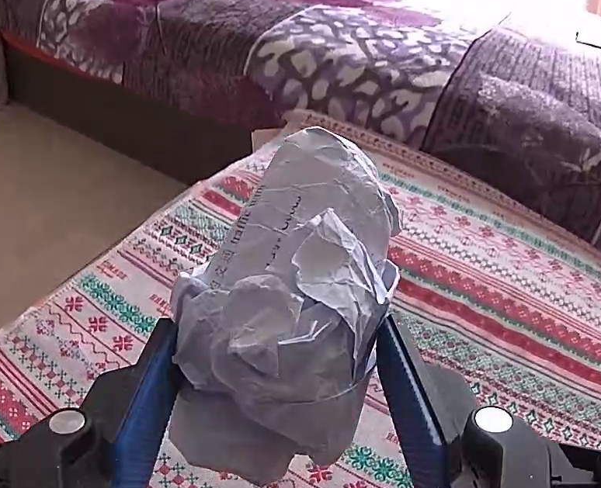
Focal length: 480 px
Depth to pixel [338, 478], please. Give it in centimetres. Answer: 28.5 centimetres
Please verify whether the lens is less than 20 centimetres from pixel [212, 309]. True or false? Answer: true
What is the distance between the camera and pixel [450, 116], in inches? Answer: 22.9 inches
